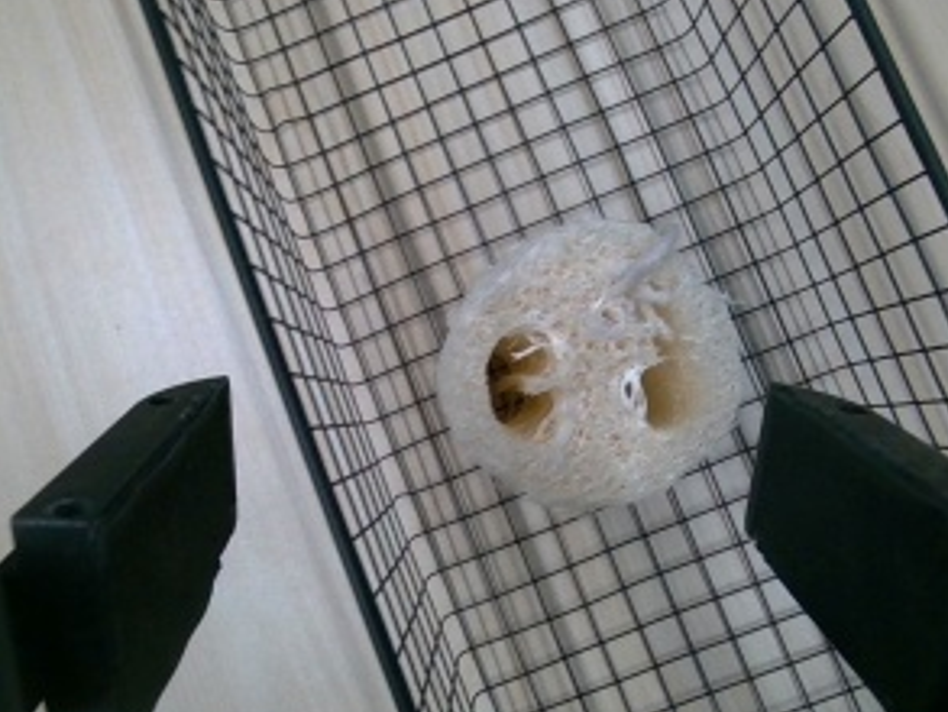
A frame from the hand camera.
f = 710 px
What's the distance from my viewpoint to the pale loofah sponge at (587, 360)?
About 5.8 in.
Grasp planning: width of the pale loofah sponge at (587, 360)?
About 2.4 in.
